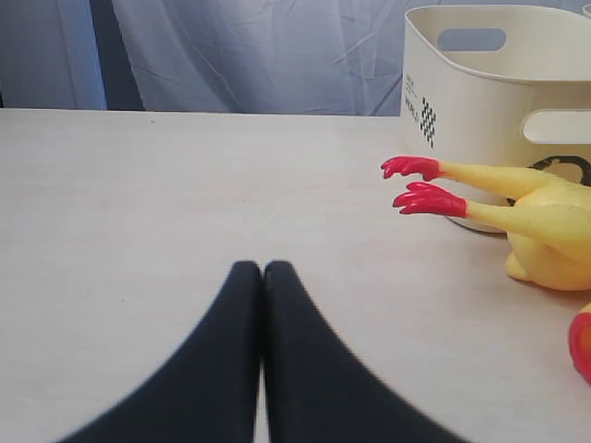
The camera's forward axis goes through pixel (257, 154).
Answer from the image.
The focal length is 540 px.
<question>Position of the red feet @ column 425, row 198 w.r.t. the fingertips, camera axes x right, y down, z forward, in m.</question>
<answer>(0.107, -0.003, 0.235)</answer>
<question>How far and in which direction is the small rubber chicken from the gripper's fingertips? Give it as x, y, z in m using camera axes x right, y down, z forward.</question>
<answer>(0.192, 0.014, 0.234)</answer>
